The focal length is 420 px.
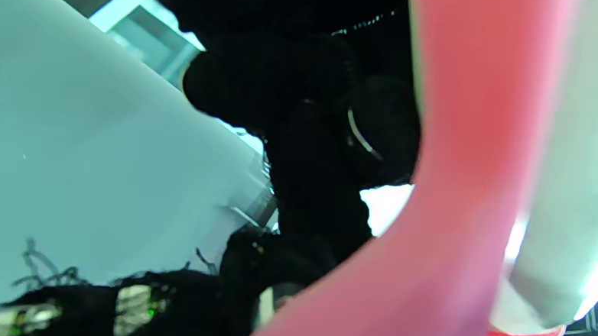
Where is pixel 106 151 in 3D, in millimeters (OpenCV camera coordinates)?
(-88, -7, 193)

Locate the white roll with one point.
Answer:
[594, 107]

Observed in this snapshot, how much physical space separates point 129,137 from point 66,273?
0.067 metres

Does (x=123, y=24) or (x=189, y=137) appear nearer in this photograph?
(x=189, y=137)

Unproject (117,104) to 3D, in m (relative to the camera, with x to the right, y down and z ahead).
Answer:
(-0.086, -0.030, 0.200)

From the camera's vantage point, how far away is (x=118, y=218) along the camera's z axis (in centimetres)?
18.9

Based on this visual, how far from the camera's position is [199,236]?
204mm

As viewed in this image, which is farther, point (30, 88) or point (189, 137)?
point (189, 137)

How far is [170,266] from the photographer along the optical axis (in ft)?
0.636

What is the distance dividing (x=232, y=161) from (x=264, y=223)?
3.7 centimetres

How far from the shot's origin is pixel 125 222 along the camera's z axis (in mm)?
190

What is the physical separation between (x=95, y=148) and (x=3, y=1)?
2.82 inches

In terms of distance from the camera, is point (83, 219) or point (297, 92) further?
point (83, 219)

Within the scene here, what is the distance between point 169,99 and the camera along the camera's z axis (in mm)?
213

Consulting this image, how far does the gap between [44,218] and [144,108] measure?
0.067 m

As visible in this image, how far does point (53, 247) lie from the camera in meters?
0.175

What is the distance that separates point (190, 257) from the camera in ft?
0.653

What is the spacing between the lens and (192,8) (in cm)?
8.8
